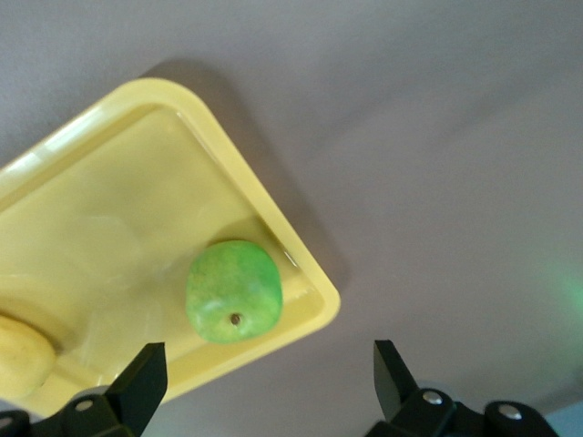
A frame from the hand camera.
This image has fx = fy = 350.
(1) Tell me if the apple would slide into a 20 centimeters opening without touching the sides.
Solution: Yep.
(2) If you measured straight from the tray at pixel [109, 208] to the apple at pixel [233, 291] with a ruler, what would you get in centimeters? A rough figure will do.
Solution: About 12 centimeters.
